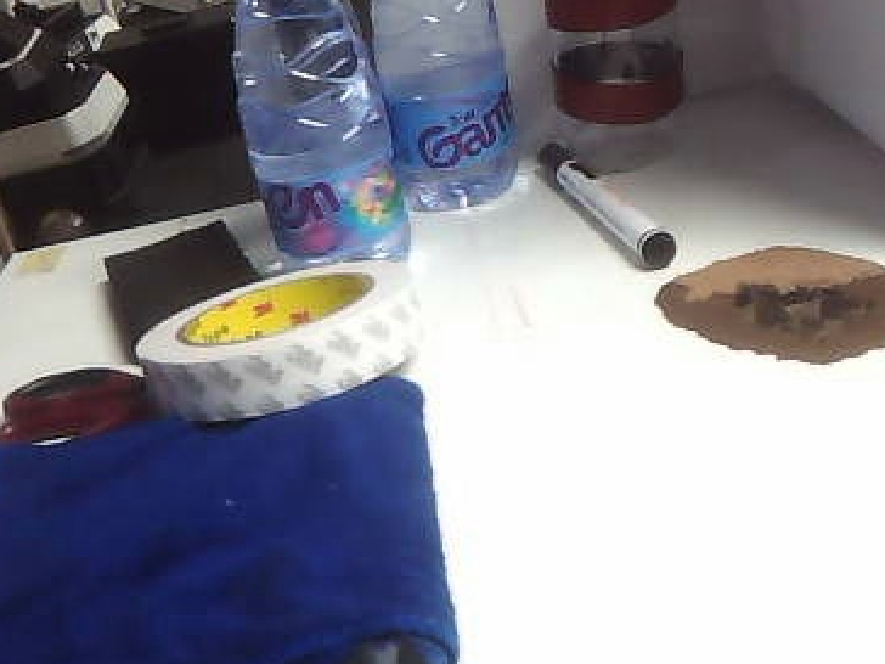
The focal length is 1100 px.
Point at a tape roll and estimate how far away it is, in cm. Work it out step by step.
Position in the image: (283, 341)
Endpoints: (149, 382), (417, 303)
Size in the image = sqrt((417 - 149)^2 + (382 - 303)^2) = 279 px
Physical size ≈ 11.1 cm
Depth = focal length * physical size / size in the image = 1100 * 11.1 / 279 = 43.8 cm
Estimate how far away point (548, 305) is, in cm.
47.1
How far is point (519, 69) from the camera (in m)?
0.618
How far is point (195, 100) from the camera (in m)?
3.396
